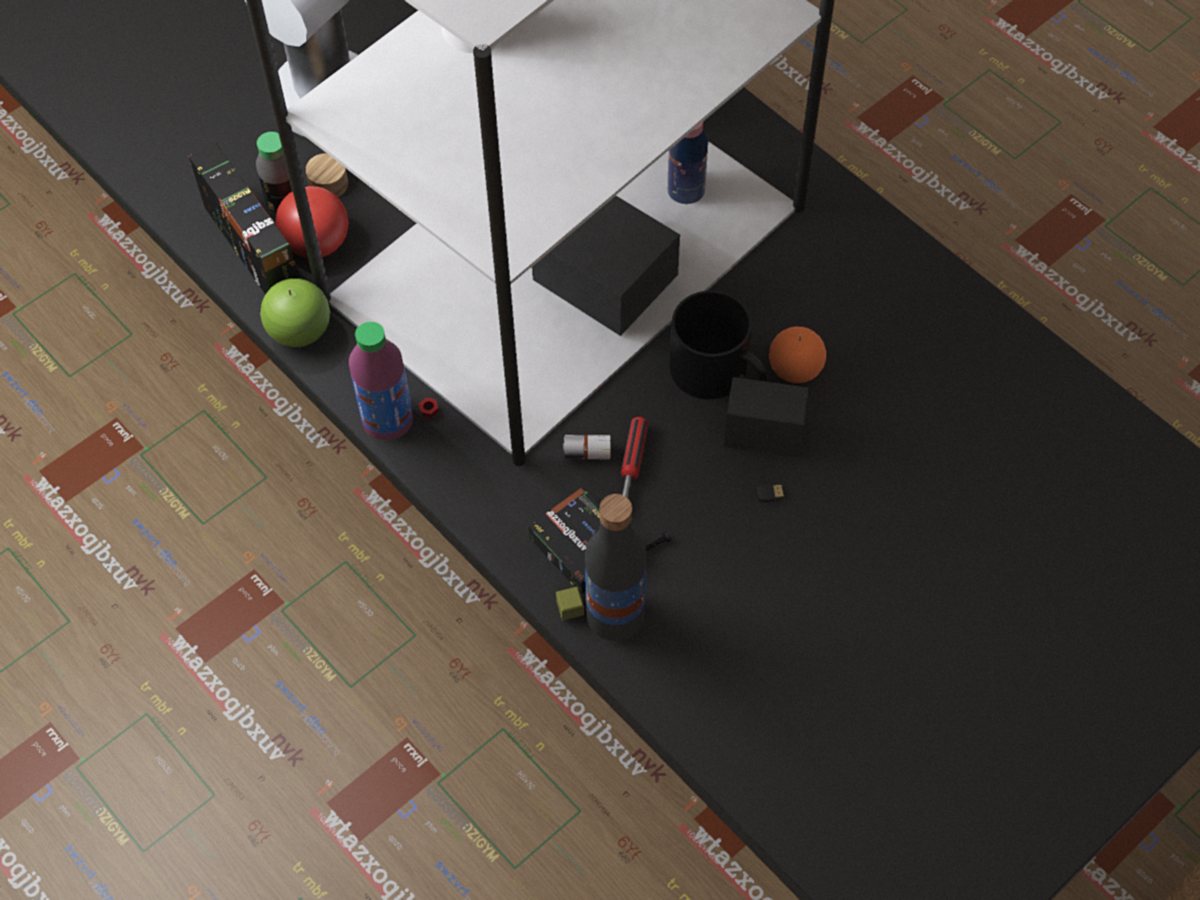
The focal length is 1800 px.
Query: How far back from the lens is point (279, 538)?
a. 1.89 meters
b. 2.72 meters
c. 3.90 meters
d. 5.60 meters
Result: b
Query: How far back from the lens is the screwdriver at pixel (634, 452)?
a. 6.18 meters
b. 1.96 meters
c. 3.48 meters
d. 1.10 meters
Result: b
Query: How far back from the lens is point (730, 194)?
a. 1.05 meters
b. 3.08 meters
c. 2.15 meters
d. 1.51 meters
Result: c
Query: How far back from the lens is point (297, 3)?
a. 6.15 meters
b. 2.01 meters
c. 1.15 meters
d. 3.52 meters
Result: b
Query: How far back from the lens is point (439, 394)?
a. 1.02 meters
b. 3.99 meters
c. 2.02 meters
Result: c
